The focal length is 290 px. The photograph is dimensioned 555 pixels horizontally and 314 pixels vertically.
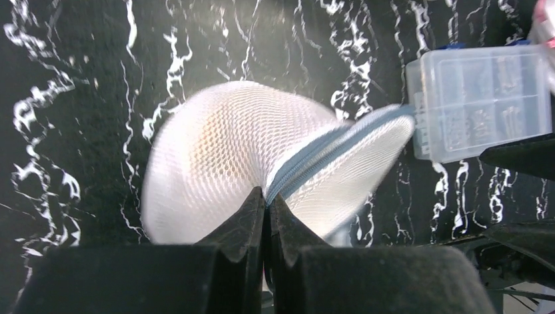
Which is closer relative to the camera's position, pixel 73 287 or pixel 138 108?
pixel 73 287

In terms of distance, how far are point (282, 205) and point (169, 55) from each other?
0.802 feet

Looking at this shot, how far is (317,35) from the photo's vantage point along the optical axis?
34.2cm

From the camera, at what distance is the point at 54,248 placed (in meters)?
0.266

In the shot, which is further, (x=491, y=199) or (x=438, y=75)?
(x=491, y=199)

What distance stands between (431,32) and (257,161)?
0.365 meters

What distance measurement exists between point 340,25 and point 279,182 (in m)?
0.285

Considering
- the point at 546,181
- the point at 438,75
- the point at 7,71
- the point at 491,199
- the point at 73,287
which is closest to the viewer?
the point at 73,287

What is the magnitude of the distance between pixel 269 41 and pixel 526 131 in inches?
14.37

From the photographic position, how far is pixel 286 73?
1.087 ft

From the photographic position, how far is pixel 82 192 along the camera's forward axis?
10.70 inches

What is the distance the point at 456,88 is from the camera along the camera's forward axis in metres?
0.355

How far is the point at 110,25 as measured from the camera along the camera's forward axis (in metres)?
0.276

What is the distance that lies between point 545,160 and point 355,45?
227mm

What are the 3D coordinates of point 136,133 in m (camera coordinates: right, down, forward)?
(-0.142, -0.024, 0.285)

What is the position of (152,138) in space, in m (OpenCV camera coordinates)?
(-0.127, -0.019, 0.290)

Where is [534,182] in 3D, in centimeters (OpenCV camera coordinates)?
(41.0, 4.1, 46.3)

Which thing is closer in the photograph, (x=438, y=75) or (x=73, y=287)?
(x=73, y=287)

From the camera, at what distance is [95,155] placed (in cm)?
27.4

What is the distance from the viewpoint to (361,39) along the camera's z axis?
1.181 ft

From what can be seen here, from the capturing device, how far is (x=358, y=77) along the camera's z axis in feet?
1.182

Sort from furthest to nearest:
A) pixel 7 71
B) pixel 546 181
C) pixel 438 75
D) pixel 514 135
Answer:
pixel 546 181
pixel 514 135
pixel 438 75
pixel 7 71

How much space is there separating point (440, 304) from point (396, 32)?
0.412m
